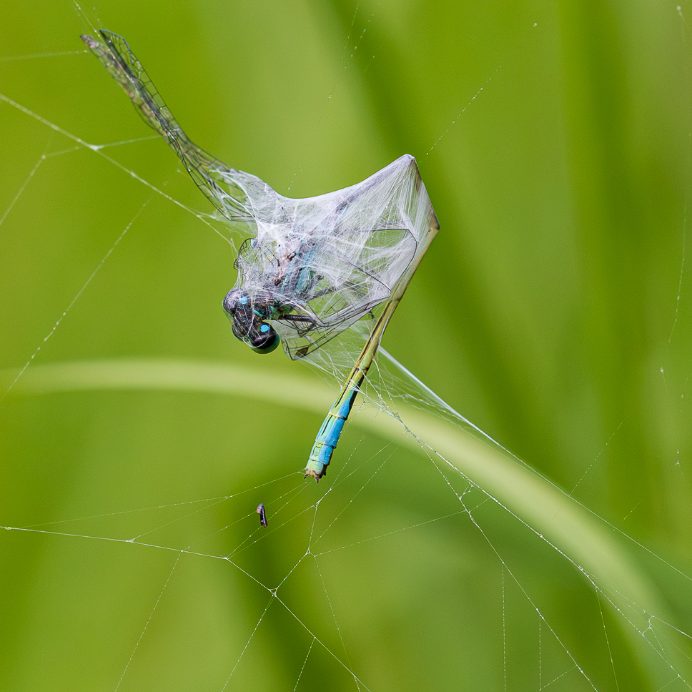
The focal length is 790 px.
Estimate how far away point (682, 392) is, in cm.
6.9
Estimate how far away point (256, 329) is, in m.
0.05
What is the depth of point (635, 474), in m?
0.07
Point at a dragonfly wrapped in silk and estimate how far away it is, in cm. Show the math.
Pixel: (300, 249)
Endpoints: (104, 30), (378, 349)
Size in pixels = sqrt((378 - 104)^2 + (349 - 30)^2) = 421 px
Actual size: about 2.8 cm
Distance from the camera = focal length * actual size / size in pixels = 790 * 2.8 / 421 = 5.3 cm
